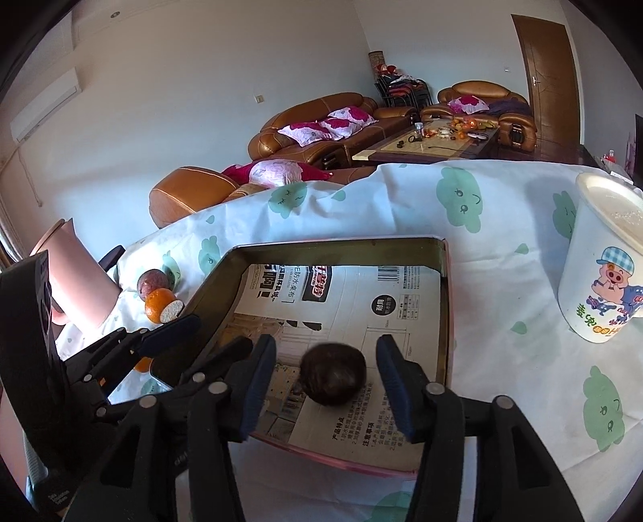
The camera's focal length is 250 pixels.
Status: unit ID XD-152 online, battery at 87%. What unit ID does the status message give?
XD-152
How far away from the viewer does the dark fruit at pixel (334, 380) sit? Measure in metres. Format: JSON
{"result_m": 0.14}
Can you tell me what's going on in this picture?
A black robotic gripper reaches over a newspaper-lined tray holding a dark, round object on a table with a green-patterned white cloth, with brown leather sofas in the living room behind.
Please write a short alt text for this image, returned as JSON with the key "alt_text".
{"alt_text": "Black gripper above a newspaper-lined tray with a dark round object inside, in a living room with brown sofas"}
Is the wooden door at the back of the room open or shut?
The wooden door is shut.
